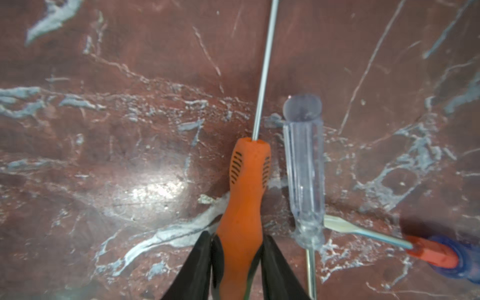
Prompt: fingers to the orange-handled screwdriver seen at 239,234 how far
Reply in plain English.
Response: Straight-line range from the fingertips to the orange-handled screwdriver seen at 239,234: 0.026 m.

